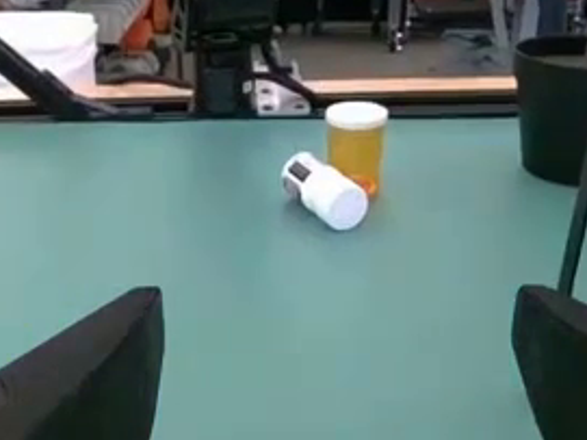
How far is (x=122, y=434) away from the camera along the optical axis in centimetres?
8.6

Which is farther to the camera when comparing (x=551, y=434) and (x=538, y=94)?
(x=538, y=94)

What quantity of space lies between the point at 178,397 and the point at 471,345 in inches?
6.06

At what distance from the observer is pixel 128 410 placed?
0.09 meters

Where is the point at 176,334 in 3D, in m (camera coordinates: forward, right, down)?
(0.379, -0.063, 0.062)

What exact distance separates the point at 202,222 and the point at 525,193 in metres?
0.24

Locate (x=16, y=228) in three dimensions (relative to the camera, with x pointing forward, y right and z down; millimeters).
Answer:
(479, -193, 6)

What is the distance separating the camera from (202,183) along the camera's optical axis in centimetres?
54.5

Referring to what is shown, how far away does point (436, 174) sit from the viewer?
1.848 feet

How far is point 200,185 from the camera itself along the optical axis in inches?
21.32

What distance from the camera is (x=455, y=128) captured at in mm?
656

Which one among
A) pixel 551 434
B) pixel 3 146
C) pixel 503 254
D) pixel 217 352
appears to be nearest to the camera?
pixel 551 434

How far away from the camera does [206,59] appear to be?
2.116 feet

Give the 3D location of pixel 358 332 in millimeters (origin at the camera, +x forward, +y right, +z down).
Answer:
(384, 35, 61)

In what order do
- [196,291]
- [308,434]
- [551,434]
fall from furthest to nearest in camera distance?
[196,291], [308,434], [551,434]

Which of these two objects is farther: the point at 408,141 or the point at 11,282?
the point at 408,141

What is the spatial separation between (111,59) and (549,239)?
109.79 inches

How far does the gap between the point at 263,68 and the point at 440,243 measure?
11.70 inches

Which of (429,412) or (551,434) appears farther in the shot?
(429,412)

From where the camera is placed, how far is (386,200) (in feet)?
1.72

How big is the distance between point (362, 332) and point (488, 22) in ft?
11.72

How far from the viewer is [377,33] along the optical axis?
4192 mm

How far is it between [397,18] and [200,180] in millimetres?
3482
